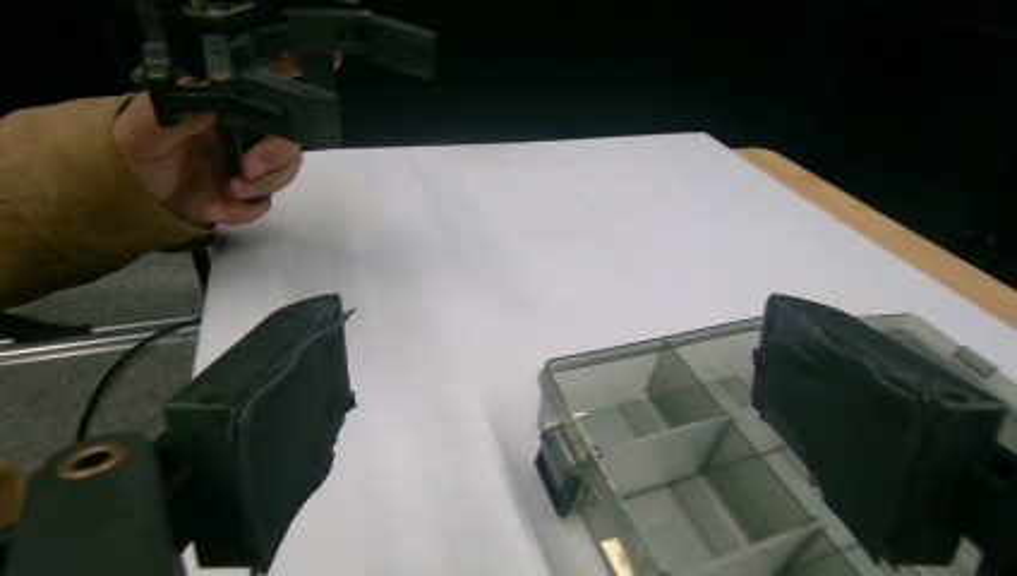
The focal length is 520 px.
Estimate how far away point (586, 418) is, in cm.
25.9
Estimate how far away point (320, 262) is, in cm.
34.1
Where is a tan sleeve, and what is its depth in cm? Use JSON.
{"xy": [82, 222], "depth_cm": 29.8}
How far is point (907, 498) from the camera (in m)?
0.06
